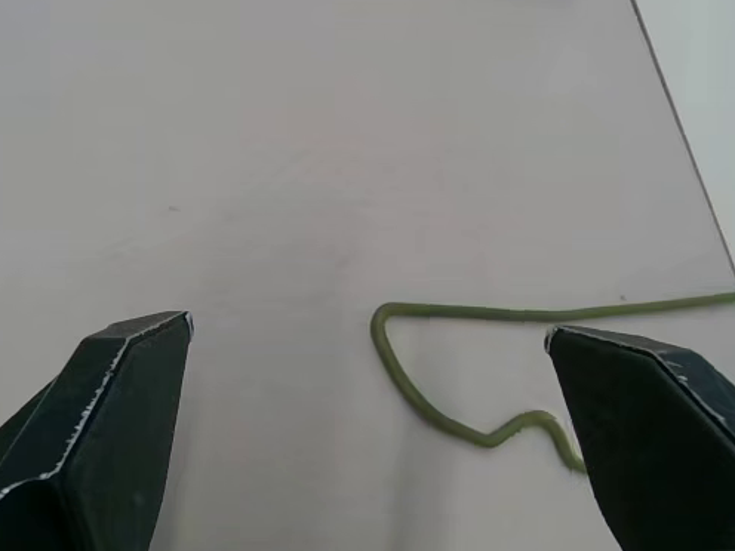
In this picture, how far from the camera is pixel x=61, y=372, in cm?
Roughly 6.5 cm.

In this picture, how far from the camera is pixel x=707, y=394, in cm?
Roughly 6.9 cm.

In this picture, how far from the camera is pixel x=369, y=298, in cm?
Roughly 18.7 cm.

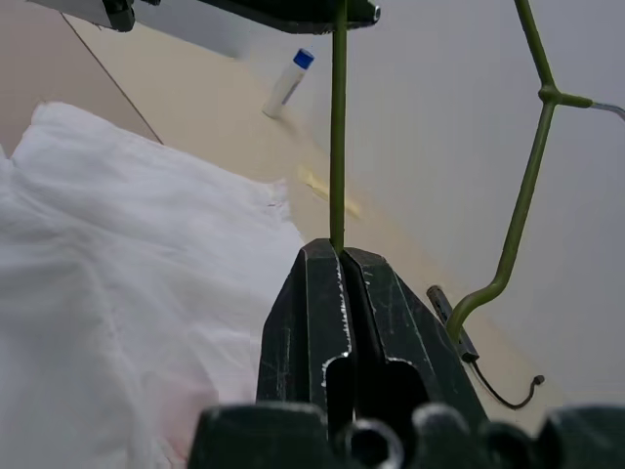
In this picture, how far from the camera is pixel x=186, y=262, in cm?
Roughly 29.9 cm.

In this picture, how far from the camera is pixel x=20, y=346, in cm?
Roughly 18.8 cm.

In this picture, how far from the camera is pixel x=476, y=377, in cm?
Roughly 47.1 cm.

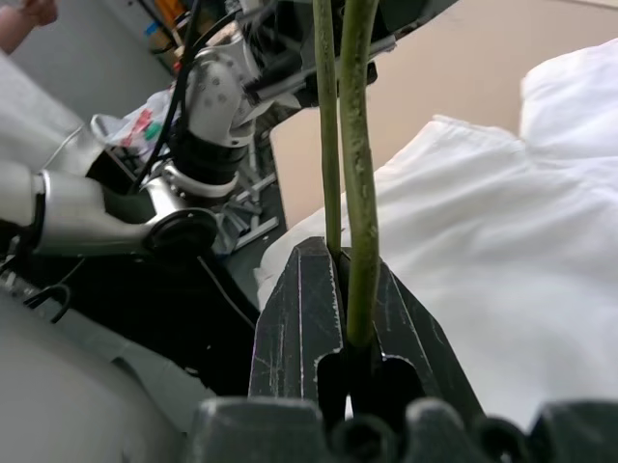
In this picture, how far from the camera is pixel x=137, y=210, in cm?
Roughly 33.5 cm.

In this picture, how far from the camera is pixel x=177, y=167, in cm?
Roughly 32.0 cm.

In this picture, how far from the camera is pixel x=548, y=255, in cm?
Roughly 23.3 cm.

